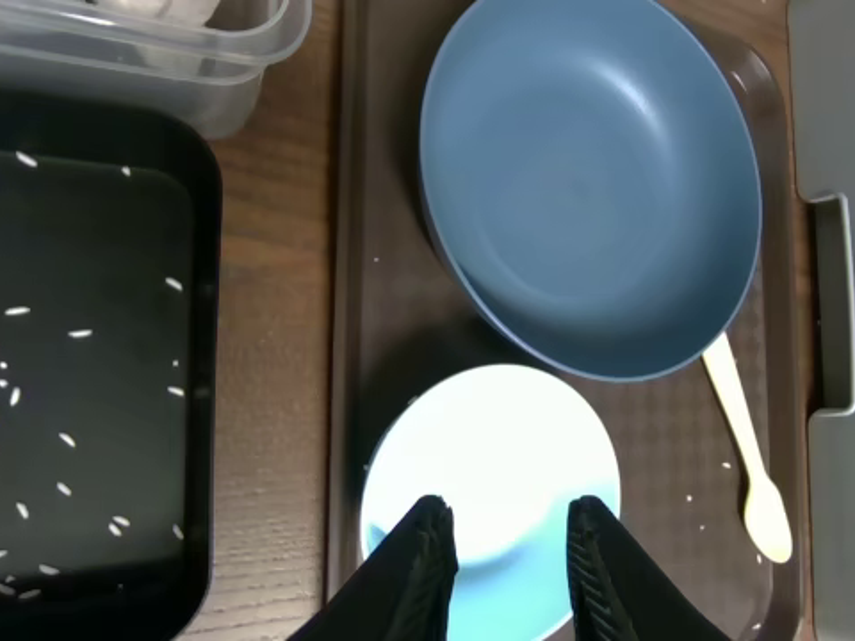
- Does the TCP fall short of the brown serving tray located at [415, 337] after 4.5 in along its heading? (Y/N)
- Y
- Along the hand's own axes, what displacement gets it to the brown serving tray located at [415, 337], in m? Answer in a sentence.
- Measured from the fingertips in the end effector's frame, the brown serving tray located at [415, 337] lies 0.043 m to the left, 0.057 m down and 0.176 m forward.
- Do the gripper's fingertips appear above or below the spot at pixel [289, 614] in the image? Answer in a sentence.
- The gripper's fingertips appear above the spot at pixel [289, 614] in the image.
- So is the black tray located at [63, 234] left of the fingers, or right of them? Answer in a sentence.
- To grasp the black tray located at [63, 234], the jaws have to slide left.
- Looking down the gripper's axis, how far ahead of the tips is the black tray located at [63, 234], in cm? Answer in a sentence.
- Counting only the direction the gripper points, the black tray located at [63, 234] is ahead of the jaw tips by 13.9 cm.
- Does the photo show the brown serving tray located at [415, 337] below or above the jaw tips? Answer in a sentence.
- The brown serving tray located at [415, 337] appears above the jaw tips in the photo.
